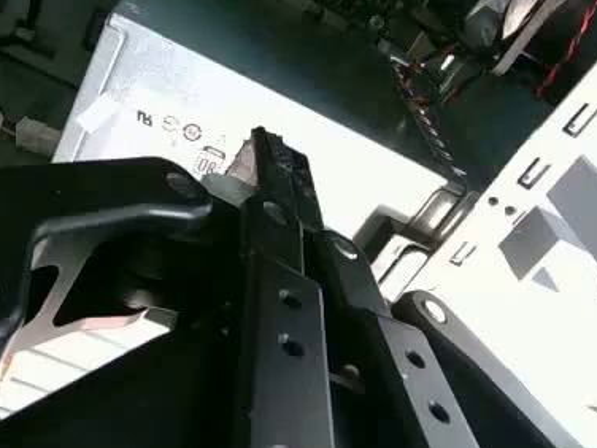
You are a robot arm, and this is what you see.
What's the spatial distance between the surface at (199, 169) and the surface at (161, 142)?
1.7 centimetres.
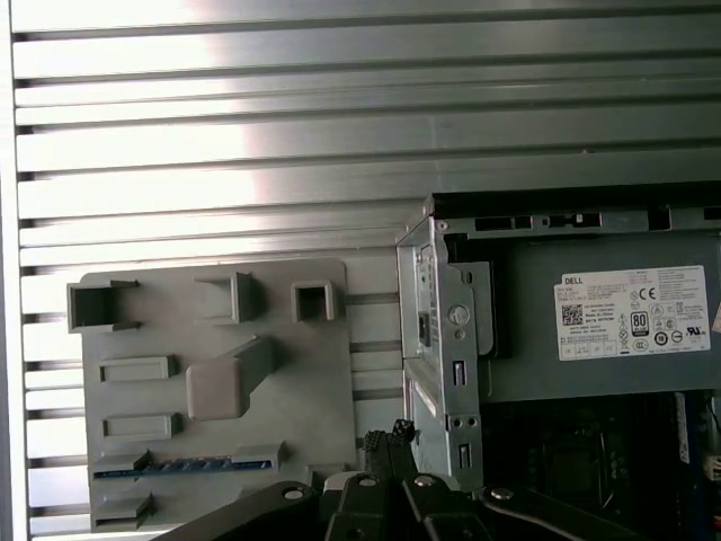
What's the spatial distance between the surface at (199, 26) and the surface at (83, 440)?
36.3 centimetres.
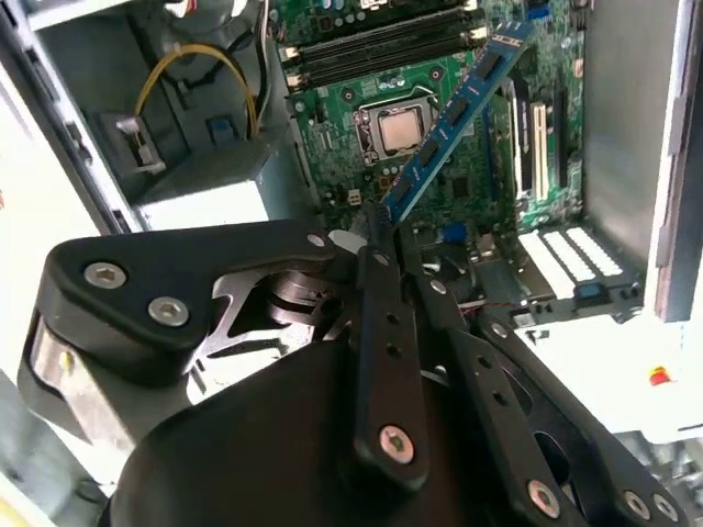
What's the spatial distance between the surface at (310, 153) and the surface at (394, 387)?
34.6 centimetres.
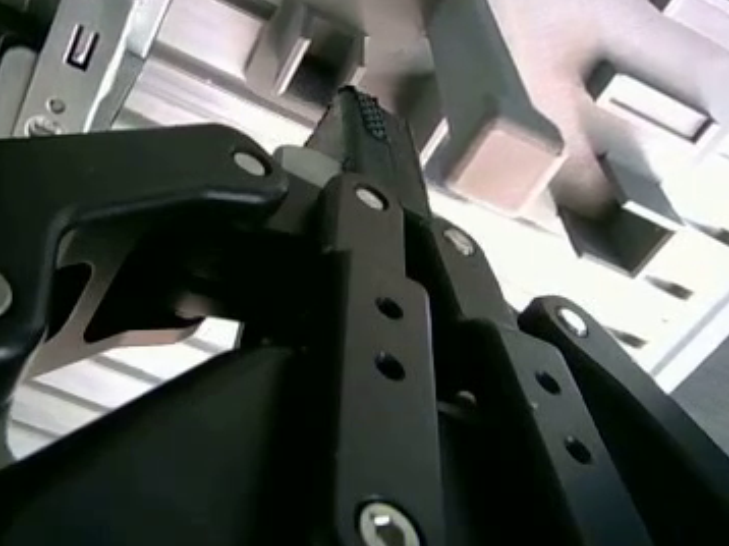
What's the spatial distance between the surface at (387, 192) and the surface at (237, 194)?
2.9 centimetres.
